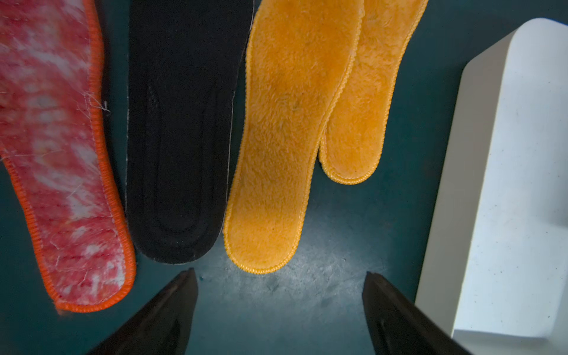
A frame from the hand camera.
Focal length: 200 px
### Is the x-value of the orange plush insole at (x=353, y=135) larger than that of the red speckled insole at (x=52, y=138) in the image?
yes

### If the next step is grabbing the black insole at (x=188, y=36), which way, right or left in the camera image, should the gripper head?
left

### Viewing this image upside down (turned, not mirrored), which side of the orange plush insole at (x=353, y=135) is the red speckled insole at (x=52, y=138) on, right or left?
right

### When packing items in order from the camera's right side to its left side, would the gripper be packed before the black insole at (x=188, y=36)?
yes

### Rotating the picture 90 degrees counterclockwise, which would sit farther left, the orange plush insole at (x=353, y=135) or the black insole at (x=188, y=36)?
the black insole

